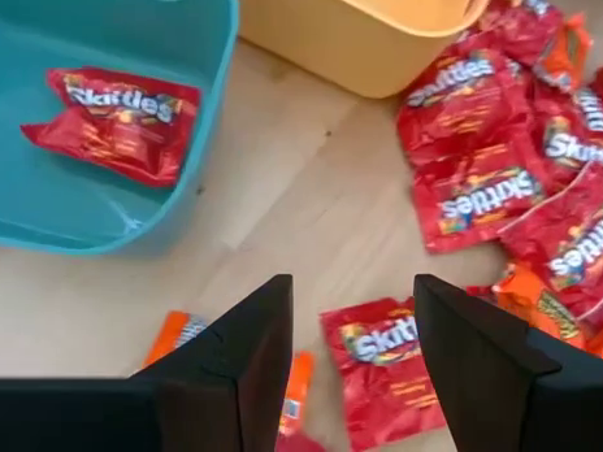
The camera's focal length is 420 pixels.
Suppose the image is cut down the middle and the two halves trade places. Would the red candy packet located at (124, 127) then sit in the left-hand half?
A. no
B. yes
A. no

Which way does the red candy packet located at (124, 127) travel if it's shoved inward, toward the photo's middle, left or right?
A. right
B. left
A. right

